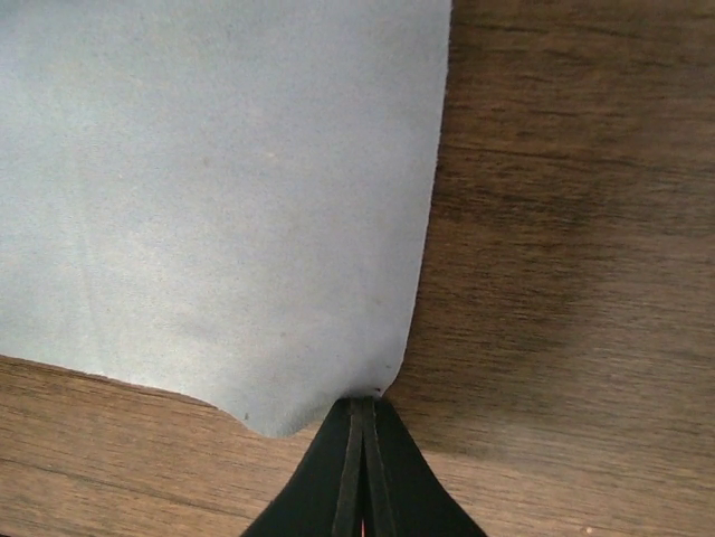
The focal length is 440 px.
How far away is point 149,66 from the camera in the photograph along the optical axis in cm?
7.3

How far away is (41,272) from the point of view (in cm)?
9.7

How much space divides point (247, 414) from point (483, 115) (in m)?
0.08

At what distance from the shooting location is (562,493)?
0.308 feet

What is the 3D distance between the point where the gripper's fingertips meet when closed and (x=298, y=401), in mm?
15

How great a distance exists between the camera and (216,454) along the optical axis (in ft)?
0.37

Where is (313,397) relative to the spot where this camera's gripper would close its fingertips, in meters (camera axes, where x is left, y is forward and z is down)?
(0.011, 0.001, -0.006)

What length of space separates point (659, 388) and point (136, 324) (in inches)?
4.21

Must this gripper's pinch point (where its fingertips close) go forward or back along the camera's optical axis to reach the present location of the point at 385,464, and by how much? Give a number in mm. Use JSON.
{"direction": "back", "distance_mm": 29}

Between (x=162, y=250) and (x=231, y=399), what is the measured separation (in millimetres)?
38

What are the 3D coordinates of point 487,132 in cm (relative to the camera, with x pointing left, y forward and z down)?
(-2.0, 6.7, -2.1)

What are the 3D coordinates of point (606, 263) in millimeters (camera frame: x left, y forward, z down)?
(-42, 72, -1)

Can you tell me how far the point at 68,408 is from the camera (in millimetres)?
117

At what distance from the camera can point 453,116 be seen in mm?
67

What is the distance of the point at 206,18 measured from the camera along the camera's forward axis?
0.07m

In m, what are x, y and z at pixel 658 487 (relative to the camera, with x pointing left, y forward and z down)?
(-0.062, 0.088, 0.045)

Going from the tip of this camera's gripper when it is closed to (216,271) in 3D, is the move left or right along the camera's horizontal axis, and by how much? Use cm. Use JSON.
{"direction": "left", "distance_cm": 2.9}

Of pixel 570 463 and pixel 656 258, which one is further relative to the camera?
pixel 570 463

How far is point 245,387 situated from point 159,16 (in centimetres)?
7.4

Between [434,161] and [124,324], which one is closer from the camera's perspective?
[434,161]

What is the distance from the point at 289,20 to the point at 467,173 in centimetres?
3.6

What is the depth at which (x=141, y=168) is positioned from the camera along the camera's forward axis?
0.08 meters

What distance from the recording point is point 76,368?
0.11m

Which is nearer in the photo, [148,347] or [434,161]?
[434,161]

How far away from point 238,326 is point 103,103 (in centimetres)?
4.9
